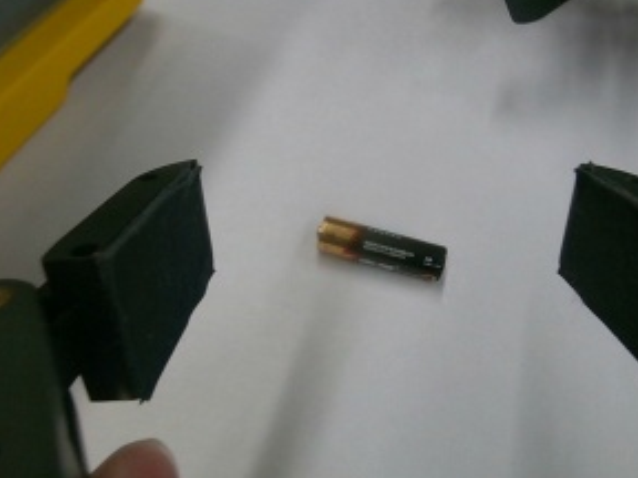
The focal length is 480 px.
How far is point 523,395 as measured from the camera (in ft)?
0.533

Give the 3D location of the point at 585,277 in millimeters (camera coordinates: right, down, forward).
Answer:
(55, 8, 94)

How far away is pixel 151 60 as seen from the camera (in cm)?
23.8

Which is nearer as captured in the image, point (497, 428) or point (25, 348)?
point (25, 348)

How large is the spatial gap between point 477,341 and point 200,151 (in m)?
0.138

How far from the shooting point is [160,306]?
86mm

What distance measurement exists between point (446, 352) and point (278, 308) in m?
0.062

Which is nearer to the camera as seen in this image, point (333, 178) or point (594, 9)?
point (333, 178)

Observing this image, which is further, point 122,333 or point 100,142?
point 100,142

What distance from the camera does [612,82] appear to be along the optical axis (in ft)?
0.841

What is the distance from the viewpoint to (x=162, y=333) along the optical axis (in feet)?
0.283

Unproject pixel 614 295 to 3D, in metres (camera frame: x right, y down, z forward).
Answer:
(0.055, 0.011, 0.085)

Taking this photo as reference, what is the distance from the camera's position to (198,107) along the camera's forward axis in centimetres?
22.4

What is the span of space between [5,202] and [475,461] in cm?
19.6

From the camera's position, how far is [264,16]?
0.859 feet

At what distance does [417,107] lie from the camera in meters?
0.232

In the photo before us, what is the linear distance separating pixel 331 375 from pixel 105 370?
96mm

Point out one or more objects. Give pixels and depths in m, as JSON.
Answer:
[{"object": "battery", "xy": [384, 248], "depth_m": 0.178}]
